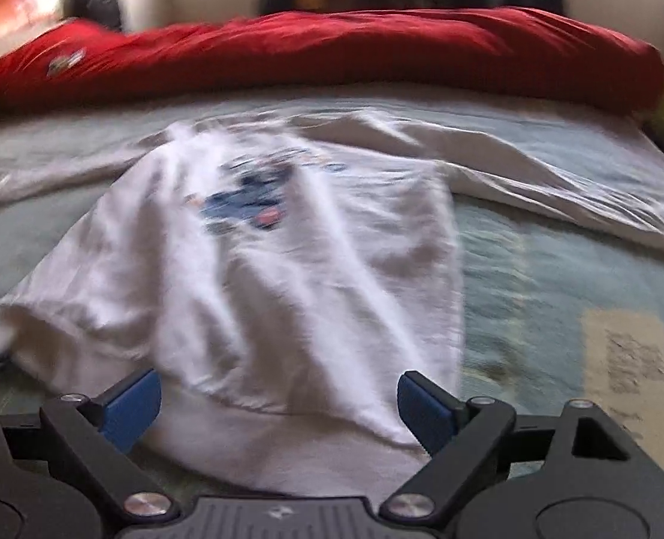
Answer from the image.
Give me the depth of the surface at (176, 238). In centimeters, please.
I'd say 37 cm.
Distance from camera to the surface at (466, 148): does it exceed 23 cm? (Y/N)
Y
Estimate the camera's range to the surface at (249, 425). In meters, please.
Around 0.23 m.
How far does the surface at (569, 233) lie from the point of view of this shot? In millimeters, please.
Roughly 368 mm.
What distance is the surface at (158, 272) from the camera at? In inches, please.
Roughly 13 in.
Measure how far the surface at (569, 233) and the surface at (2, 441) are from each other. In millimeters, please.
It's about 419 mm.
